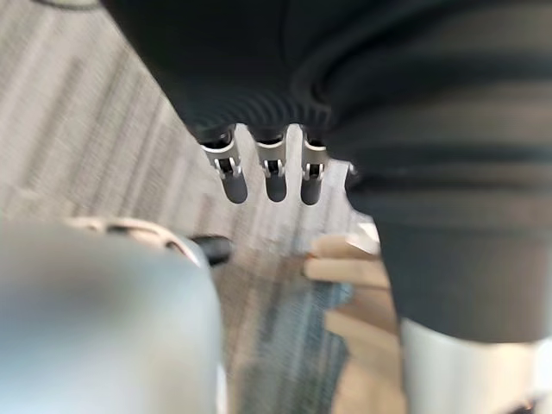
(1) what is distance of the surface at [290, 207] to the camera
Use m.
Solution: 0.675
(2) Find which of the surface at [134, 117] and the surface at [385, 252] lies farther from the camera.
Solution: surface at [134, 117]
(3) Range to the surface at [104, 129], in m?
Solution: 0.549
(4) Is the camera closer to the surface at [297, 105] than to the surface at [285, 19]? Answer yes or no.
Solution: No.
